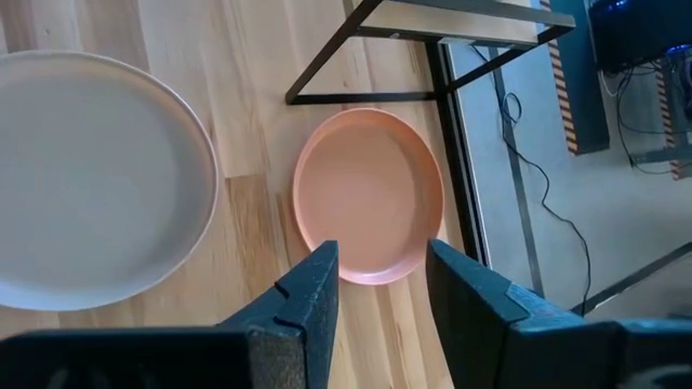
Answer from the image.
depth of point (355, 107) = 0.393 metres
depth of point (233, 231) = 0.318 metres
point (624, 245) depth from viewpoint = 2.370 metres
point (191, 309) depth from viewpoint = 0.295 metres
measured depth of point (634, 258) = 2.417 metres
